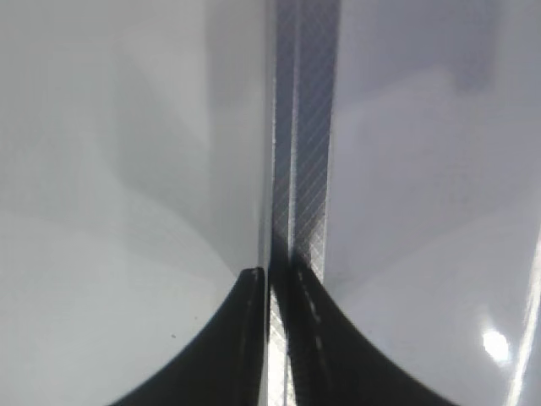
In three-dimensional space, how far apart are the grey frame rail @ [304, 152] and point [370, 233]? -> about 30 millimeters
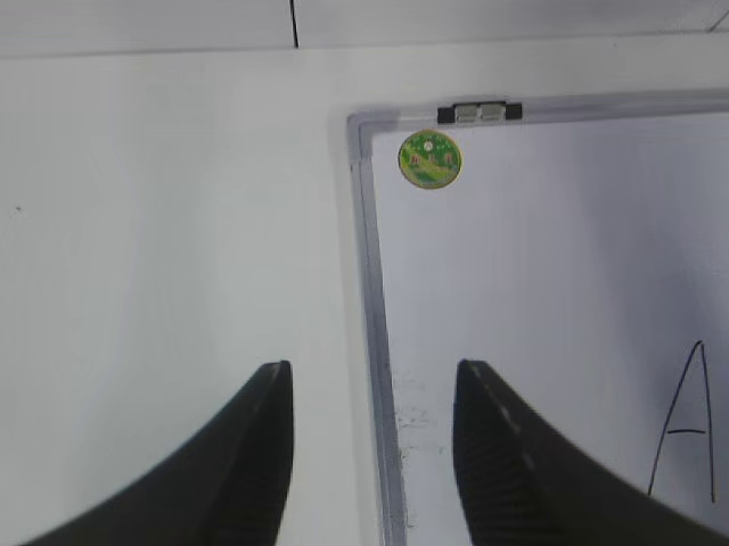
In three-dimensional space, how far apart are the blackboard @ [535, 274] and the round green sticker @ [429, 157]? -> about 131 millimeters
